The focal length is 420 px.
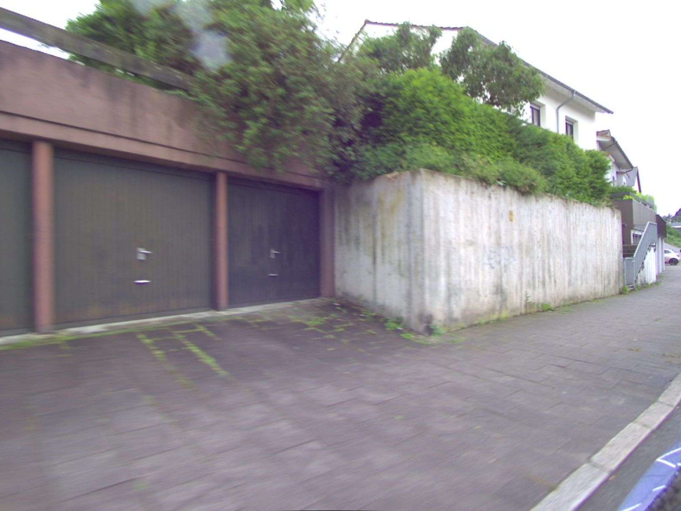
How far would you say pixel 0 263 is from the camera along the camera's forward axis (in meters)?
4.84

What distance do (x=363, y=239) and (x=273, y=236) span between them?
1748 millimetres

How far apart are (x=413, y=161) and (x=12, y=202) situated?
5.82 m

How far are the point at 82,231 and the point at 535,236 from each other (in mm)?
8839

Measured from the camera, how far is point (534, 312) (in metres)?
9.45

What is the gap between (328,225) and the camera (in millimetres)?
9021

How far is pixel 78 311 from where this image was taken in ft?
17.9

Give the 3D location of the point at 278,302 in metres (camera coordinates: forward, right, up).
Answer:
(8.08, -1.19, -0.86)

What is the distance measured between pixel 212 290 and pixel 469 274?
457cm

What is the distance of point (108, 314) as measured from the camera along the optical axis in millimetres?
5745

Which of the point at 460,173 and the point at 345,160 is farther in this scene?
the point at 345,160

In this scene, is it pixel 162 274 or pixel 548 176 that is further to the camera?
pixel 548 176

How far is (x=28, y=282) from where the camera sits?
199 inches

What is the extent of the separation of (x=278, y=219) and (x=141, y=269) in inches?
112

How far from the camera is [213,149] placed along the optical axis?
675 cm

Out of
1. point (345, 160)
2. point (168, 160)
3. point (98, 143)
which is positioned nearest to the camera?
point (98, 143)

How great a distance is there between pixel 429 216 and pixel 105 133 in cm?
493

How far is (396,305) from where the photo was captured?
24.6ft

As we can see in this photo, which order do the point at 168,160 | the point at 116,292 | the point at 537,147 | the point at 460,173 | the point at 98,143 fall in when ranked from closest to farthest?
1. the point at 98,143
2. the point at 116,292
3. the point at 168,160
4. the point at 460,173
5. the point at 537,147

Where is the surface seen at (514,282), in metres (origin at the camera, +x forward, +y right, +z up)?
(8.93, 3.64, -0.54)

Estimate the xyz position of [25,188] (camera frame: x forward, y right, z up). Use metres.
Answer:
(5.01, -3.80, 0.79)

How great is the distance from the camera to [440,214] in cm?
720

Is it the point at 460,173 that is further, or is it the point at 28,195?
the point at 460,173
